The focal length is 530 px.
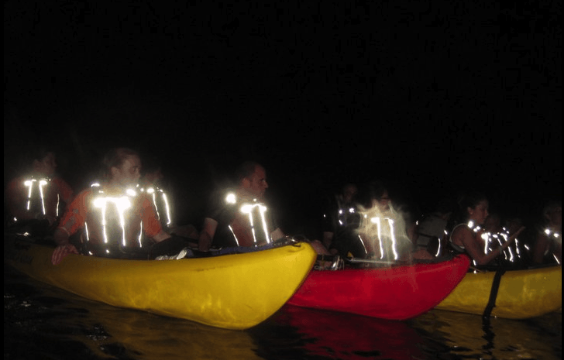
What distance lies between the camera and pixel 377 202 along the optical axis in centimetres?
677

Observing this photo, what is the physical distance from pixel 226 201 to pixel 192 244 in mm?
1774

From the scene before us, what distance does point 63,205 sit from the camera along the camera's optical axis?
8070mm

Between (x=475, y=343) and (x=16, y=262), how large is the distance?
199 inches

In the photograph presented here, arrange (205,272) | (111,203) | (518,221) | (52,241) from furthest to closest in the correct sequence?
(518,221) > (52,241) > (111,203) > (205,272)

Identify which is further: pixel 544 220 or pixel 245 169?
pixel 544 220

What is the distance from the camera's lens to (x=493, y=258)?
5973mm

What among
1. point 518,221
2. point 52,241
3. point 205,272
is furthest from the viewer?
point 518,221

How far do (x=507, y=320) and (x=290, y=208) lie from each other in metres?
16.9

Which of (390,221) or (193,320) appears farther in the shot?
(390,221)

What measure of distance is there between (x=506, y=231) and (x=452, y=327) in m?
2.80

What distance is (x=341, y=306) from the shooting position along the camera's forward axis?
5.42 m

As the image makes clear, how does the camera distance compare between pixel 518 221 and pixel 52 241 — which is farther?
pixel 518 221

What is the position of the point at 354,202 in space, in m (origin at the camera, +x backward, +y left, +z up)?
(-8.11, -1.10, -0.34)

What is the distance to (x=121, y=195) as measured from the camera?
16.5ft

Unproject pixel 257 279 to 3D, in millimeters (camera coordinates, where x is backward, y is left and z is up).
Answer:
(-4062, 186, -756)

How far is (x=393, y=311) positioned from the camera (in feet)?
17.5

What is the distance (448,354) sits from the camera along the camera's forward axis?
4301mm

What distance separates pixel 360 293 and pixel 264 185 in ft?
4.71

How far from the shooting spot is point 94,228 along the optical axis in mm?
5102

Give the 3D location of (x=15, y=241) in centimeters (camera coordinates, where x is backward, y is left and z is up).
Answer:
(-643, 322, -74)

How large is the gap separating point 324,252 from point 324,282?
3.17ft

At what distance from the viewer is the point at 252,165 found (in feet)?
17.8
